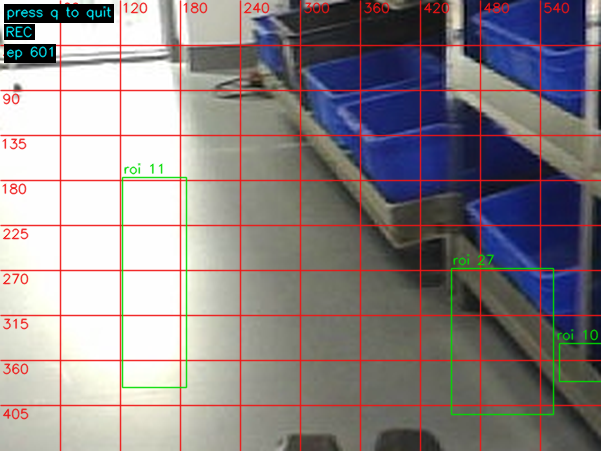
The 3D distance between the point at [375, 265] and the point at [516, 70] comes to 0.9 m.
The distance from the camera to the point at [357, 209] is 3.2 m.
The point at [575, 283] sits 1.9 m from the camera.
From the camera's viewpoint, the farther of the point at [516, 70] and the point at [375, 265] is the point at [375, 265].
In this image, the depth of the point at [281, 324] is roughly 2.5 m.
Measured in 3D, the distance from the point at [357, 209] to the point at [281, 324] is 0.8 m.
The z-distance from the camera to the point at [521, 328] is 2.1 m.
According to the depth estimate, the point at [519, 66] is 2.0 m from the camera.
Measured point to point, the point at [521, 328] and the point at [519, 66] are 0.5 m apart.
